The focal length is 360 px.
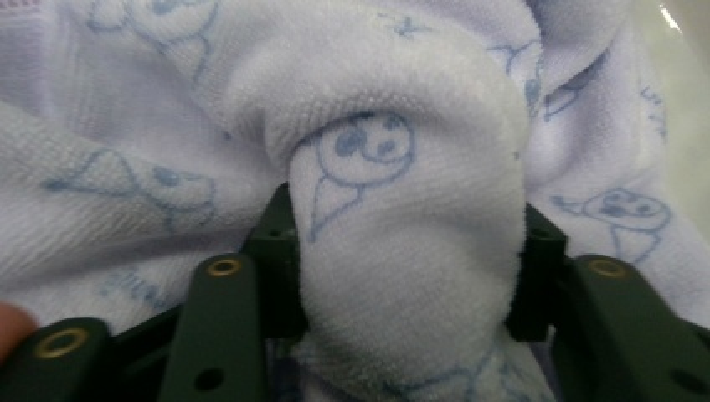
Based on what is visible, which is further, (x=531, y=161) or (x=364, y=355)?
(x=531, y=161)

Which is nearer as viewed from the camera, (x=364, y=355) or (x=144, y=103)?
(x=364, y=355)

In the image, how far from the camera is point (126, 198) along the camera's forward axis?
89mm

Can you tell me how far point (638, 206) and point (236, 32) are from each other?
107mm

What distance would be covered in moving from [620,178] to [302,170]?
80 mm

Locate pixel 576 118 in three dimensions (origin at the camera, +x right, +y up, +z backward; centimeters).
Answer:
(6.0, 2.3, -9.8)

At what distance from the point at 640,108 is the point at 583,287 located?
5.7cm

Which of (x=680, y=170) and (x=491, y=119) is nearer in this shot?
(x=491, y=119)

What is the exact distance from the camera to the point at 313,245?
78mm

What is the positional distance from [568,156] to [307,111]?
7.2cm

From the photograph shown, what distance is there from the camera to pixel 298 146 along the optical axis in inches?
3.25

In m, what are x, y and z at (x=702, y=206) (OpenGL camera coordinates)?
(0.100, -0.002, -0.104)

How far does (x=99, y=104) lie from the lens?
0.105 m

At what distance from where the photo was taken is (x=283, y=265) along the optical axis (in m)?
0.078

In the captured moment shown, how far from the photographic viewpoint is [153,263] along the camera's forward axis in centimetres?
9.6

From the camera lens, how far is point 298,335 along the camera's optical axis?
0.083 m

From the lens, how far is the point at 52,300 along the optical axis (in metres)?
0.090

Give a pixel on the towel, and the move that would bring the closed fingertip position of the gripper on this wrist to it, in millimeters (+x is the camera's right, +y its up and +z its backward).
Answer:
(402,168), offset (0, 14, 43)
